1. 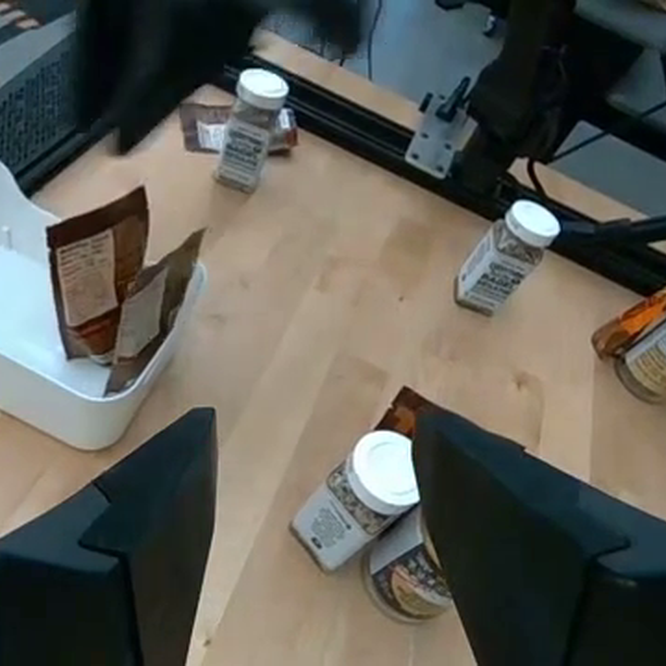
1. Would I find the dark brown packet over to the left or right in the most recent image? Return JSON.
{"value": "left"}
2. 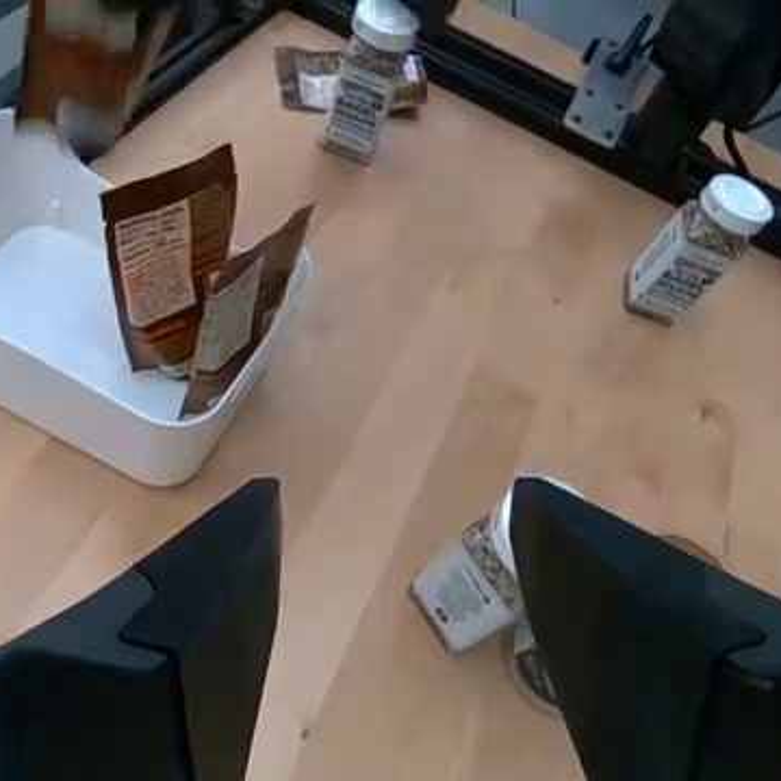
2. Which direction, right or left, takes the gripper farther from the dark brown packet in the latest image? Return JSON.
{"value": "right"}
